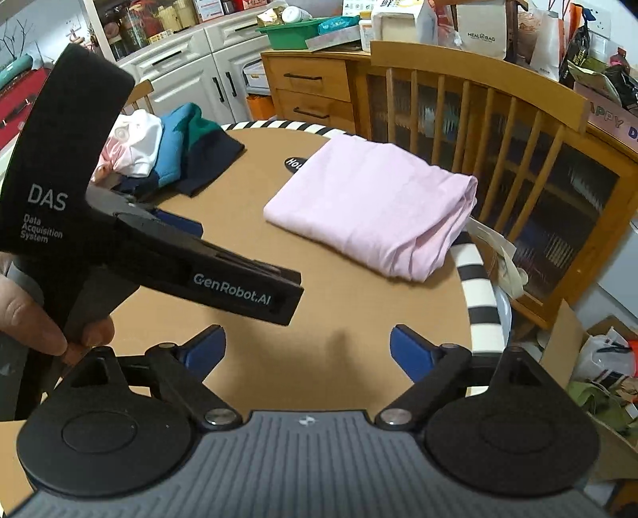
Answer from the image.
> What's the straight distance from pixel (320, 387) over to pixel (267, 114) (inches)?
The Euclidean distance from pixel (320, 387) to pixel (267, 114) measures 50.7 inches.
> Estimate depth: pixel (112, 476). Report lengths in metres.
The camera is separated from pixel (112, 476) by 0.033 metres.
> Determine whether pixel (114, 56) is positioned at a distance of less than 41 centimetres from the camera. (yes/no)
no
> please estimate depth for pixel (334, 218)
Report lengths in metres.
Pixel (334, 218) is at a depth of 0.296 metres.
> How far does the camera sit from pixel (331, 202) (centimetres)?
From the viewpoint of this photo, pixel (331, 202) is 31.5 centimetres away.
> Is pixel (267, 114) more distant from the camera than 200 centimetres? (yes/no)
no
